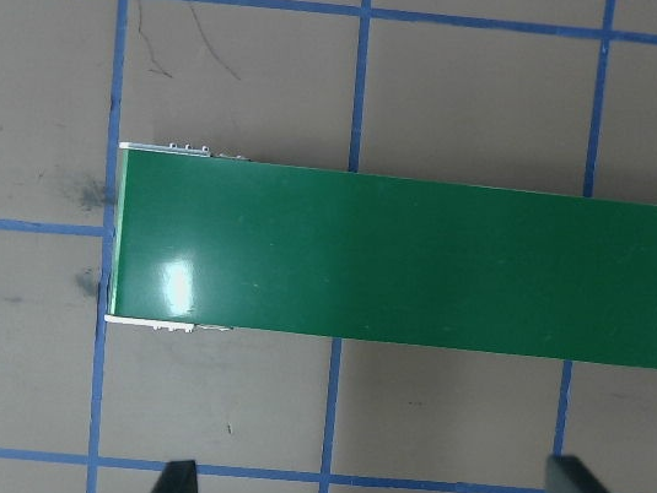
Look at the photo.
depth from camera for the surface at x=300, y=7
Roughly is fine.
574 mm
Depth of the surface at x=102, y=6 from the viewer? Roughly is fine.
570 mm
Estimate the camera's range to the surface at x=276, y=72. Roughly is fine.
575 mm
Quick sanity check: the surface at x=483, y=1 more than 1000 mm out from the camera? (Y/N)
N
